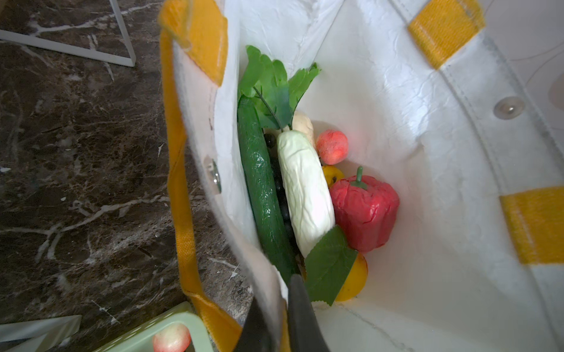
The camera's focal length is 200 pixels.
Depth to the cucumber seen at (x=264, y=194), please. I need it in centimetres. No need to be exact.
It's about 19 centimetres away.
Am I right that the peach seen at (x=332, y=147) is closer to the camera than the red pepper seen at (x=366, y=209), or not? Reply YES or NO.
NO
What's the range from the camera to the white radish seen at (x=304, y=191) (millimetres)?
186 millimetres or so.
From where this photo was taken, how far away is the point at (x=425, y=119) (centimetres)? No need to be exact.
It's about 17 centimetres away.
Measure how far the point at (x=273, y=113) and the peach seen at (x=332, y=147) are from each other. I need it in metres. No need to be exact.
About 0.08 metres, straight-line.
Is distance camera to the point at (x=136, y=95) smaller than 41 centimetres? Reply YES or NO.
YES
